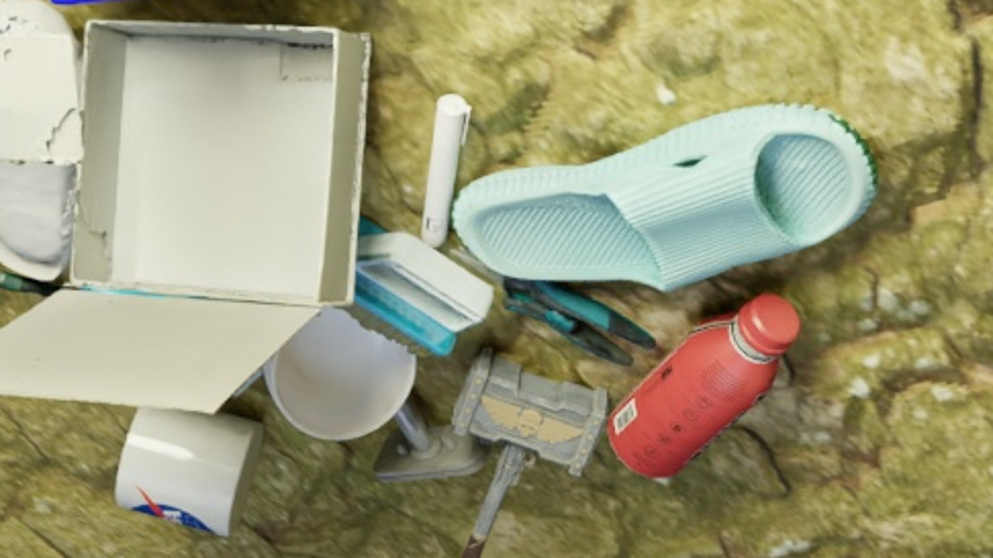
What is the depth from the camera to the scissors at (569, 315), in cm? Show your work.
Edge pixels: (511, 278), (642, 348)
Actual size across the view ≈ 9.9 cm
Size in the image = √((642 - 511)² + (348 - 278)²) = 149 px
Focal length ≈ 1870 px
Depth = focal length · actual size / size in the image = 1870 · 9.9 / 149 = 124.2 cm
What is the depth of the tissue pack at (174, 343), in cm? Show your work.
Edge pixels: (57, 321), (290, 336)
Actual size across the view ≈ 16.5 cm
Size in the image = √((290 - 57)² + (336 - 321)²) = 233 px
Depth = focal length · actual size / size in the image = 1870 · 16.5 / 233 = 132.4 cm
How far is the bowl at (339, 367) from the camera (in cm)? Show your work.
Edge pixels: (381, 334), (295, 428)
Actual size across the view ≈ 8.8 cm
Size in the image = √((381 - 295)² + (428 - 334)²) = 127 px
Depth = focal length · actual size / size in the image = 1870 · 8.8 / 127 = 129.6 cm
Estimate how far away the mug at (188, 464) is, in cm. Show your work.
Edge pixels: (124, 444), (244, 481)
Actual size across the view ≈ 9.8 cm
Size in the image = √((244 - 124)² + (481 - 444)²) = 126 px
Depth = focal length · actual size / size in the image = 1870 · 9.8 / 126 = 145.4 cm
